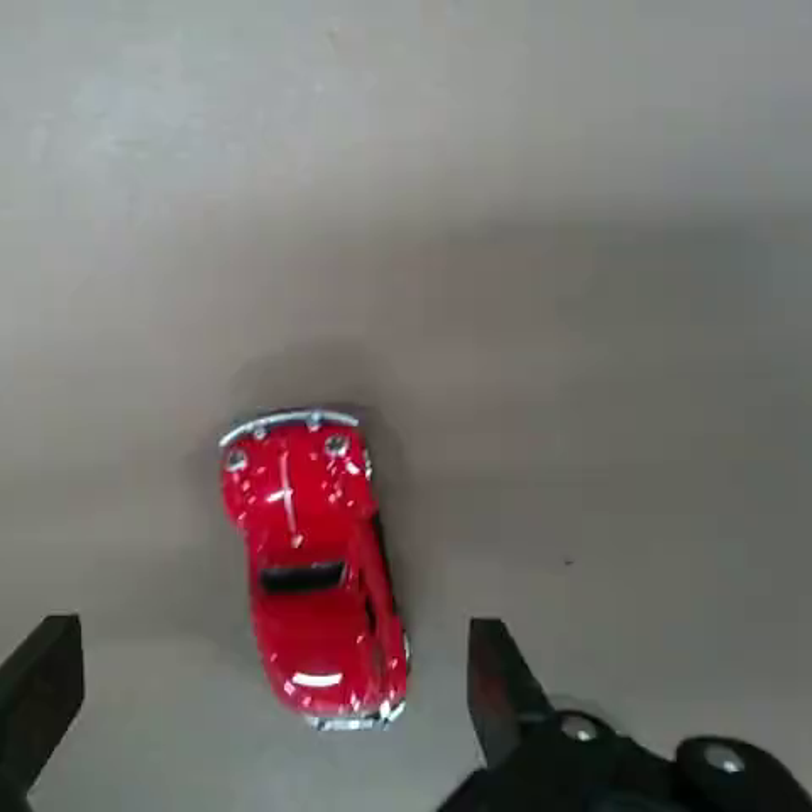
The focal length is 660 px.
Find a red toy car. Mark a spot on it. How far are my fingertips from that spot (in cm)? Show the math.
Where the fingertips would meet: pixel (279, 628), depth ≈ 15.6 cm
Red toy car: pixel (295, 466), depth ≈ 19.2 cm
Ahead = object depth - fingertip depth = 19.2 - 15.6 = 3.6 cm
Right of the fingertips ≈ 0.3 cm
Down from the fingertips ≈ -3.6 cm
Distance = sqrt(ahead^2 + right^2 + down^2) = sqrt(3.6^2 + 0.3^2 + (-3.6)^2) = 5.1 cm
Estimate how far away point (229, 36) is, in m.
0.176
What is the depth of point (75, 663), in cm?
13.8
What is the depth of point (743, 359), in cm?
18.7
